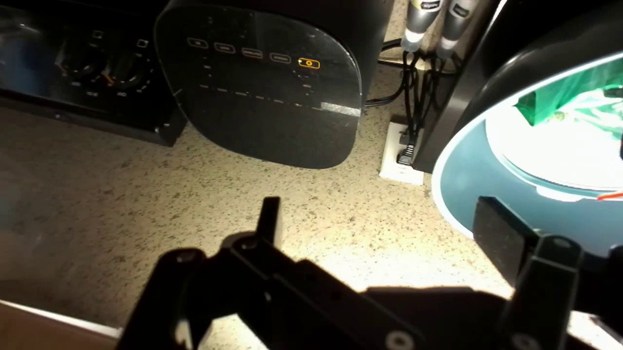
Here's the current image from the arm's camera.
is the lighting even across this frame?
No, bright centre, dark edges
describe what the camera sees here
A black gripper over a speckled surface, with a dark appliance with a lit orange icon, plugged-in cables and a round, light-coloured container around it.
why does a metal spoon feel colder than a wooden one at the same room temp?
Metal conducts heat away from your hand faster than wood does.
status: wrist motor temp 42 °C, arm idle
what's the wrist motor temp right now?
42 °C
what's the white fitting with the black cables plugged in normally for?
Supplying electrical power
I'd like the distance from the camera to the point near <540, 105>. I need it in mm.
Approximately 261 mm
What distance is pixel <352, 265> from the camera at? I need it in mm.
Approximately 515 mm
